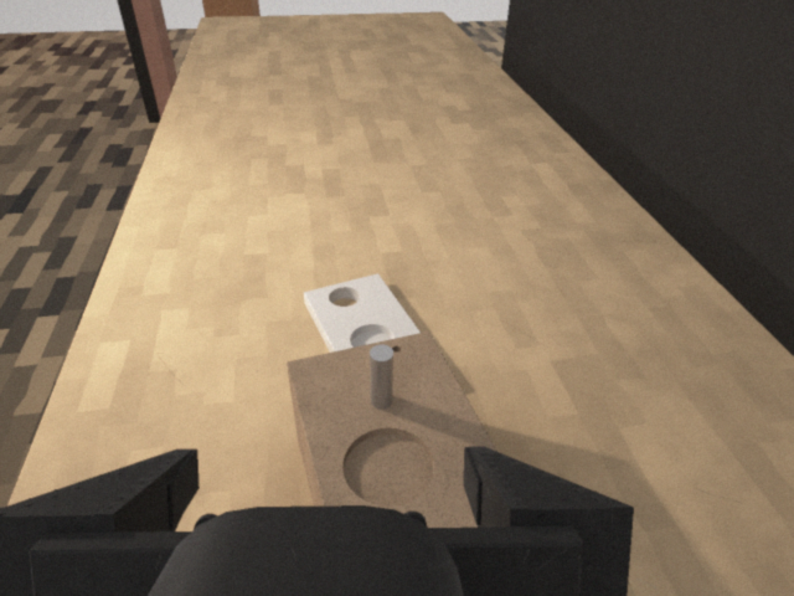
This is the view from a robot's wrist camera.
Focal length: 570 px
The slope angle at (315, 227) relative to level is 0 deg.
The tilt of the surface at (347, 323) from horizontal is 0 deg.
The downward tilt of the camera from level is 38 deg.
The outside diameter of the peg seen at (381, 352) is 12 millimetres.
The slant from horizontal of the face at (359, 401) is 0 deg.
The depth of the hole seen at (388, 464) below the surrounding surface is 5 millimetres.
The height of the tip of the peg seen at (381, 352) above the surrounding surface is 37 millimetres.
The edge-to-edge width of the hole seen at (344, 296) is 27 millimetres.
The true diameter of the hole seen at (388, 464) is 46 millimetres.
